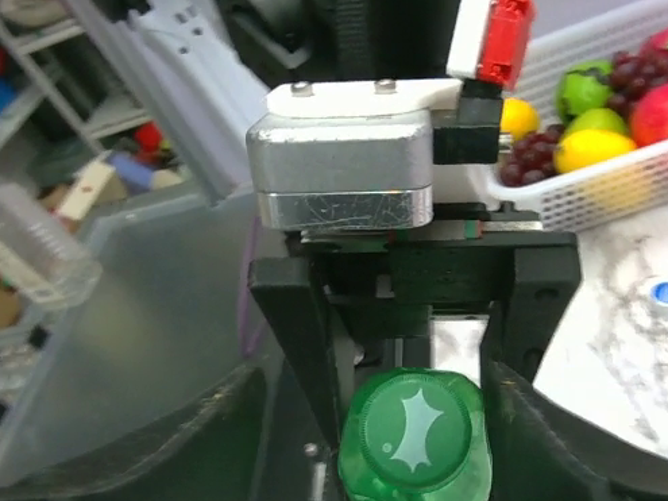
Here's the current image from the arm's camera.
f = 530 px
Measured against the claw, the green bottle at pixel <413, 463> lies right.
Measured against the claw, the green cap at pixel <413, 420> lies right.
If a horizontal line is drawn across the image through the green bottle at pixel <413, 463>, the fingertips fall above it.
